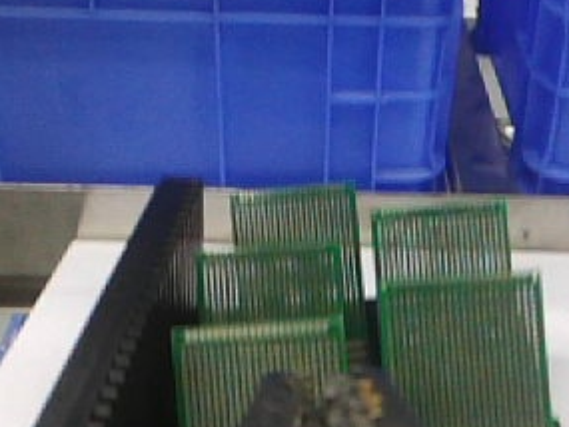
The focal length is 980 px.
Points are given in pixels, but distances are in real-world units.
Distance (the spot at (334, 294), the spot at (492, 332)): 67 millimetres
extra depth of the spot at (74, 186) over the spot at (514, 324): 224 millimetres
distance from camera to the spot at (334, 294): 388 millimetres
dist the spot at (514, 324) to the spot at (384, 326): 46 millimetres
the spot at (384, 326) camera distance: 355 millimetres
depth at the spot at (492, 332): 350 millimetres
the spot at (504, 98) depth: 674 millimetres
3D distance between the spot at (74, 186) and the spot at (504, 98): 297 millimetres
